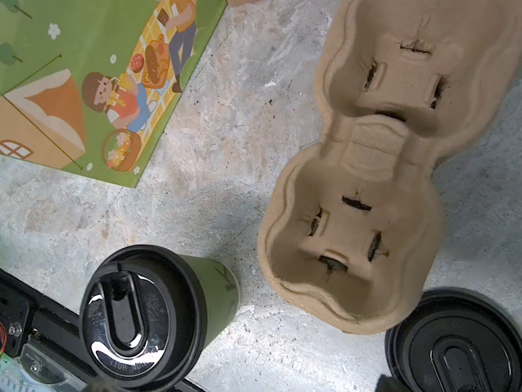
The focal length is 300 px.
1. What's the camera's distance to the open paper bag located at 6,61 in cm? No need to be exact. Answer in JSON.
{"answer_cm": 19}
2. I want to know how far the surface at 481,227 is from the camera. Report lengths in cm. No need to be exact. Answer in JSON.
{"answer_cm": 24}
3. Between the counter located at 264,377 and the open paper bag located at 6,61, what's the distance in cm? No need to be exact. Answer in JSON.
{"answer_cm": 29}
